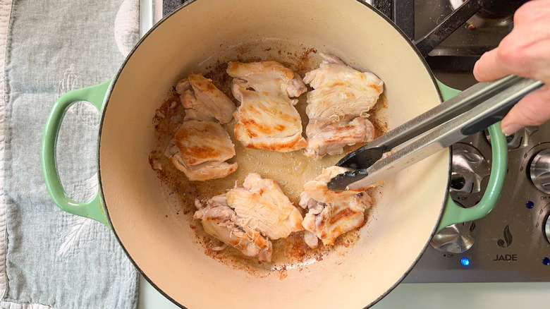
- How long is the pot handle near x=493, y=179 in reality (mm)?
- 99 millimetres.
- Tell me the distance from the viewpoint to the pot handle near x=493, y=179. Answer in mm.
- Somewhere near 367 millimetres.
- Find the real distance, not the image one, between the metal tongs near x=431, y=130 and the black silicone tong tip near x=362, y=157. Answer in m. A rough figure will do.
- It's about 0.07 metres.
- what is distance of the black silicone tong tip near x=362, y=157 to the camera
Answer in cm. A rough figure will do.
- The black silicone tong tip near x=362, y=157 sits about 41 centimetres away.
